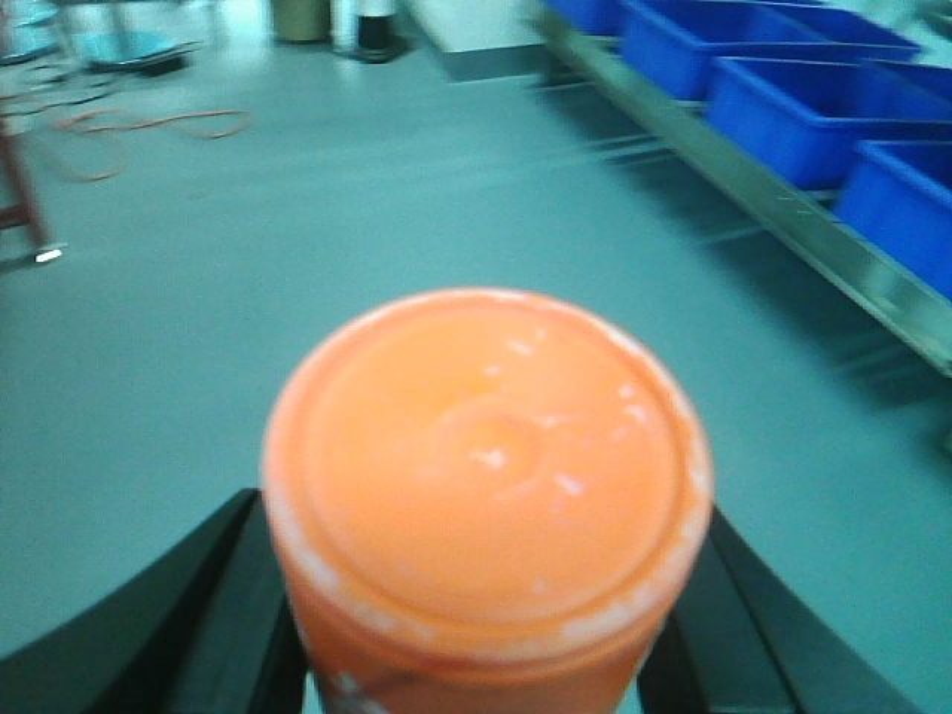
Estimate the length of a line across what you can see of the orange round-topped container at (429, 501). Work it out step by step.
Real span: about 5.4 cm
Edge pixels: (265, 501), (711, 501)
Apparent span = 711 - 265 = 446 px
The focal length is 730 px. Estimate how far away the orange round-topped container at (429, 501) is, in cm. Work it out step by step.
Depth = focal length * real span / apparent span = 730 * 5.4 / 446 = 8.8 cm
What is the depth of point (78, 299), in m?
1.706
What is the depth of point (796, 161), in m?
1.549
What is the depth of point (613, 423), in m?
0.094
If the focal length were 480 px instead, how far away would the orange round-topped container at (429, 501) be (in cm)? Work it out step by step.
Depth = focal length * real span / apparent span = 480 * 5.4 / 446 = 5.8 cm
